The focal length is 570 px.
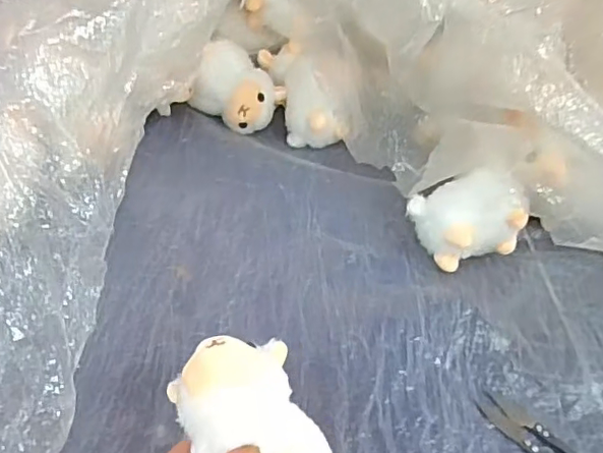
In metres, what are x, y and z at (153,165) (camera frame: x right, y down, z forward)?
(-0.133, -0.054, 0.506)

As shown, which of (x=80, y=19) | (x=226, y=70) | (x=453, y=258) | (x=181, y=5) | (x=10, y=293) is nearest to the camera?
(x=10, y=293)

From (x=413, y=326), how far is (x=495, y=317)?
6.4cm

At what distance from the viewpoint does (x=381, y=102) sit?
0.528 m

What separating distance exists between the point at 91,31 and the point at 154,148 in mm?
203

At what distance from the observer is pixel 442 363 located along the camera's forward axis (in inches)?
16.30

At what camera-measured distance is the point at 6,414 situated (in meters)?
0.287

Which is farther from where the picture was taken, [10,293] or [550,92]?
[550,92]

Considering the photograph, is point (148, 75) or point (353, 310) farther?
point (353, 310)

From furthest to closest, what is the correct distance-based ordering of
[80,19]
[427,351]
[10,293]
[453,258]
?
[453,258] → [427,351] → [80,19] → [10,293]

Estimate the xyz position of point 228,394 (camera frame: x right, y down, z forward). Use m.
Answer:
(-0.036, 0.081, 0.271)

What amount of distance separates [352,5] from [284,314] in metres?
0.220

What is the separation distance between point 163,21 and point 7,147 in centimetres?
13.1

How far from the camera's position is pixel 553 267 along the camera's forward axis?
496mm

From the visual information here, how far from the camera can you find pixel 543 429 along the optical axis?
39.2 centimetres

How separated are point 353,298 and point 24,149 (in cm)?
25.2

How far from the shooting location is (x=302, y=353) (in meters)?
0.400

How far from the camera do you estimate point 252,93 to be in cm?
53.2

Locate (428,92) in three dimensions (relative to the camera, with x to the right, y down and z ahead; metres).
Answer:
(0.103, -0.111, 0.508)

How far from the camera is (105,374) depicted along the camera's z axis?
36.2cm

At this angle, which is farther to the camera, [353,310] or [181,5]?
[353,310]

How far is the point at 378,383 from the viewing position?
391 millimetres

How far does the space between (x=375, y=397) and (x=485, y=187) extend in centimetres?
17.7
